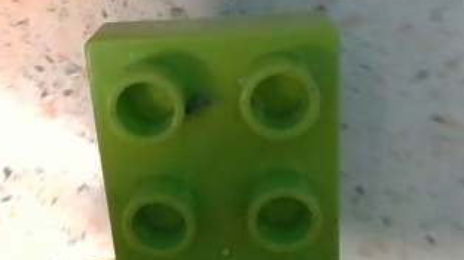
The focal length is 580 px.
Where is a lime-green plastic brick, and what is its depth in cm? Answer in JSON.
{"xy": [216, 109], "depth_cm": 7.3}
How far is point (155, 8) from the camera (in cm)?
10.4
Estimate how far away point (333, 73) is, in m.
0.072
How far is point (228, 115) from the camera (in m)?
0.073
